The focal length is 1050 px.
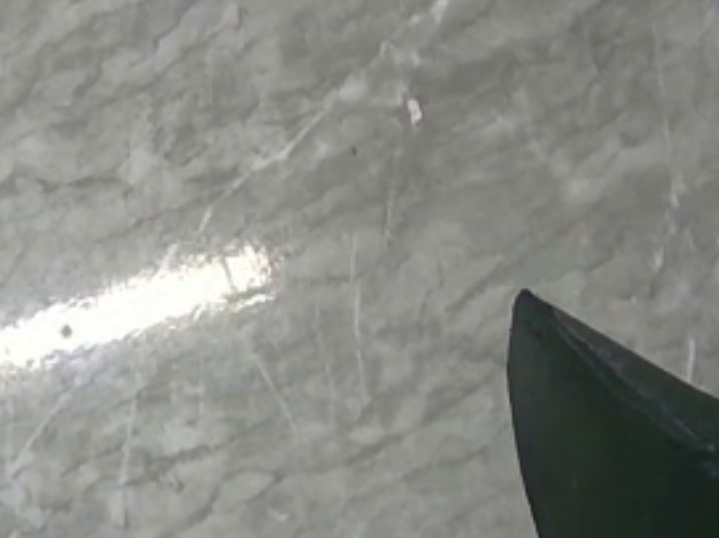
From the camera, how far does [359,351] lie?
12.27 inches

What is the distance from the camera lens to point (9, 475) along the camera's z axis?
0.329 metres

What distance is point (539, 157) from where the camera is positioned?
1.001 ft

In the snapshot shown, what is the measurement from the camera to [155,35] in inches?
12.84

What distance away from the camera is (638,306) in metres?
0.299

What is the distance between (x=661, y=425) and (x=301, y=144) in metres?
0.227

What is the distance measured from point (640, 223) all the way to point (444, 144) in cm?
5.9

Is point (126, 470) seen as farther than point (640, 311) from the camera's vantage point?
Yes

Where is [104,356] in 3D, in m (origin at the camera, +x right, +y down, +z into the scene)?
(-0.080, 0.028, 0.325)

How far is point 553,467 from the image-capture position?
0.435ft

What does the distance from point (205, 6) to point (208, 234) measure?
0.238 feet

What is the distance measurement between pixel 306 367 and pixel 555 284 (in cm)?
7.6

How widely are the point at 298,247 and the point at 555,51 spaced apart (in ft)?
0.309

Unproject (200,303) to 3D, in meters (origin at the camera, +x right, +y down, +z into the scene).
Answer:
(-0.049, 0.010, 0.321)

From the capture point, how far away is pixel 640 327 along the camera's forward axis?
0.981ft

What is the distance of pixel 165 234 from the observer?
323 millimetres

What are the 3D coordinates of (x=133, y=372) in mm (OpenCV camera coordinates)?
(-71, 32, 323)

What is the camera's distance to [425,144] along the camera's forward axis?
0.311 metres
